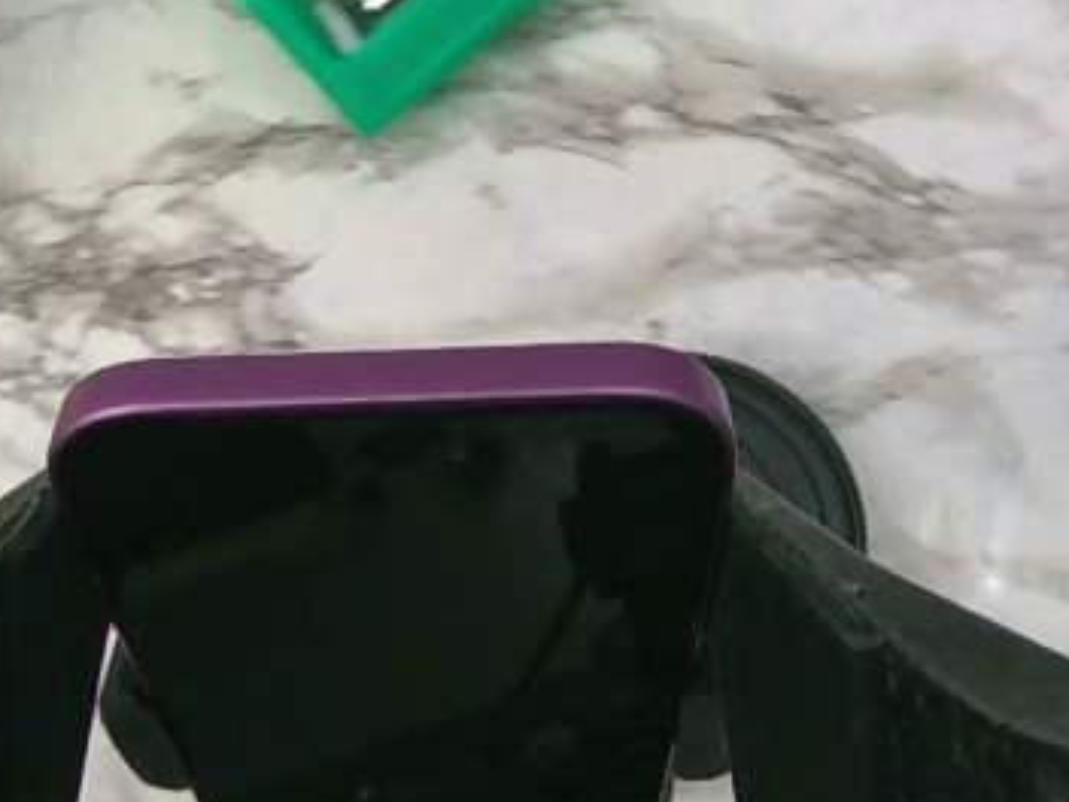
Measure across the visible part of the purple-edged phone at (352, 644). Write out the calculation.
Actual span ≈ 6.8 cm
Edge pixels: (128, 652), (695, 634)
Span in the image = √((695 − 128)² + (652 − 634)²) = 567 px
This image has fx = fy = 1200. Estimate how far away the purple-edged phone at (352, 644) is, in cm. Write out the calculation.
Distance from the camera = focal length × actual span / span in the image = 1200 × 6.8 / 567 = 14.4 cm
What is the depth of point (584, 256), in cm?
42.3
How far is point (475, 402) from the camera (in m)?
0.120
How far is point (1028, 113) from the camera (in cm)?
39.0
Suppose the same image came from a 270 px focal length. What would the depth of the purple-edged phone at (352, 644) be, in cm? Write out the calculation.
Distance from the camera = focal length × actual span / span in the image = 270 × 6.8 / 567 = 3.2 cm
